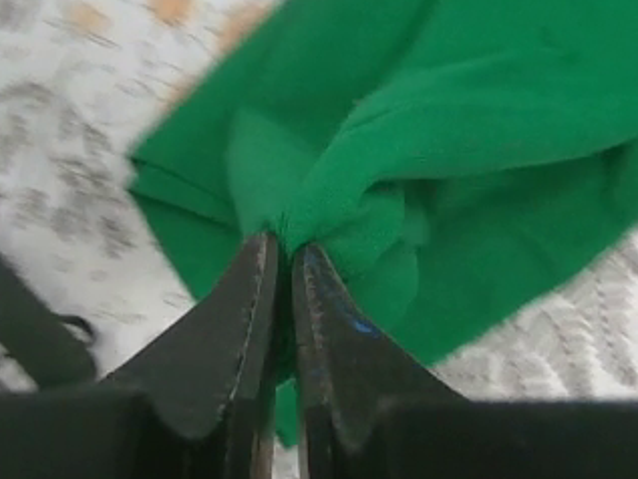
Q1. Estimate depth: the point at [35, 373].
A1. 9.9 in, roughly.

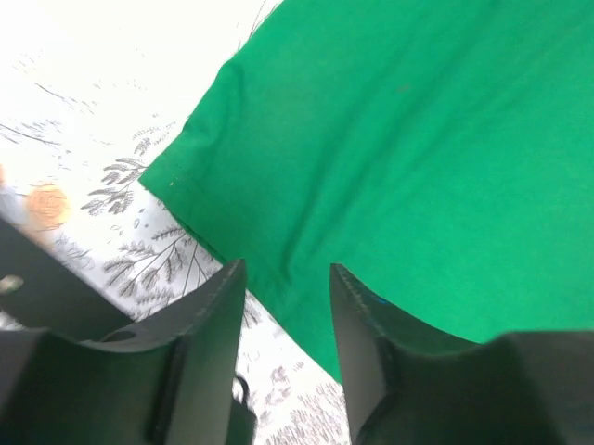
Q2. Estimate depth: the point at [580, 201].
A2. 9.0 in, roughly.

